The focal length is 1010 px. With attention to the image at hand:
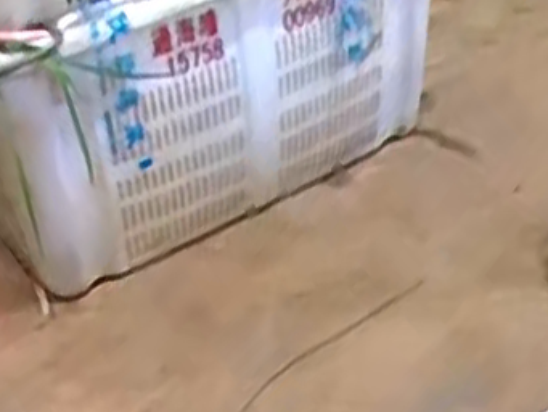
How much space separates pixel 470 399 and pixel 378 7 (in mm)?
513

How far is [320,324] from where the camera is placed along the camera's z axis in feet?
3.923

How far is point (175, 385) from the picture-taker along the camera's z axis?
3.684 ft

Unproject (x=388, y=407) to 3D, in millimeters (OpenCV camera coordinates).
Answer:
(120, 213, 1075)

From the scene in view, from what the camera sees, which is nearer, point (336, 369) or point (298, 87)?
point (336, 369)

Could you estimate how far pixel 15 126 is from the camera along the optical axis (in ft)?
3.519

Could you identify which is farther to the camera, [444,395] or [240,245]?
[240,245]

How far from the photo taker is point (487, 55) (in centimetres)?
172.3

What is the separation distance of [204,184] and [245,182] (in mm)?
67

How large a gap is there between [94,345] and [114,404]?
0.101 m

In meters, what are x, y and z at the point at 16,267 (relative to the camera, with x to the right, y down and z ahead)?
(-0.332, 0.080, 1.294)

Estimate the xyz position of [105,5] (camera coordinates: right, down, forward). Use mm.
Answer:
(-176, -209, 1055)

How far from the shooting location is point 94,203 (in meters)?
1.186

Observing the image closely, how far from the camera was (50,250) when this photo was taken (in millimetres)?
1239

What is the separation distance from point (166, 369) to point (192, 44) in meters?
0.372

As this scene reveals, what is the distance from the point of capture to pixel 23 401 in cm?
112.8

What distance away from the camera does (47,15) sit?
110.0cm

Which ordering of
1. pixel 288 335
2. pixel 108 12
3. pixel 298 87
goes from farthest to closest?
pixel 298 87 → pixel 288 335 → pixel 108 12

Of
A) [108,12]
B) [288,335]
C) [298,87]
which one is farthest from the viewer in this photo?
[298,87]

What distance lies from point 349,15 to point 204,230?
327 mm

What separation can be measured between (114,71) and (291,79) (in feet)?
0.876

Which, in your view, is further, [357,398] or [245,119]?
[245,119]

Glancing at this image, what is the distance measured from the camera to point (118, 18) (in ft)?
3.519
